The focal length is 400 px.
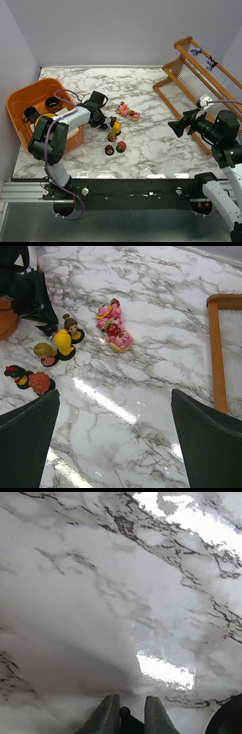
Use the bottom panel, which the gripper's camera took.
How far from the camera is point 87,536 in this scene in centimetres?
13.5

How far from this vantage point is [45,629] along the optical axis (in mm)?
143

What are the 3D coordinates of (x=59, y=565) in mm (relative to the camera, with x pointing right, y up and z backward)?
(-20, 15, -137)

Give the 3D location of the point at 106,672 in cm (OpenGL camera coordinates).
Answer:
(-0.6, -2.3, -15.3)

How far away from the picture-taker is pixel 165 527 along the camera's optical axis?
139 mm

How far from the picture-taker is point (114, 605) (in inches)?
5.70

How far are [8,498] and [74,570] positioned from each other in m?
0.03

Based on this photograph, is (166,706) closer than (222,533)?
No

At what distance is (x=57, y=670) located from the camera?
0.489ft

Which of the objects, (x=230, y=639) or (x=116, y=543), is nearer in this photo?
(x=116, y=543)

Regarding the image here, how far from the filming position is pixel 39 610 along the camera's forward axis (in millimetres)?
140

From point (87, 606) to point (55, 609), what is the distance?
11mm

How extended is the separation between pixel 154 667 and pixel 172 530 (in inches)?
2.08

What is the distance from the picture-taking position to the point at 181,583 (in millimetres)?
147

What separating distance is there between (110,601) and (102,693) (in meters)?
0.04

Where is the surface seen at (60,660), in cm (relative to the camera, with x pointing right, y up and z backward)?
(-2.2, -1.8, -14.8)

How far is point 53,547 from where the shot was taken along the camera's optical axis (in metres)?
0.13

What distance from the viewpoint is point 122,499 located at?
13.3 cm

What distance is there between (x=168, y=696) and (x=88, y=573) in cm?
6.1

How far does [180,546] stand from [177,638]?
35mm
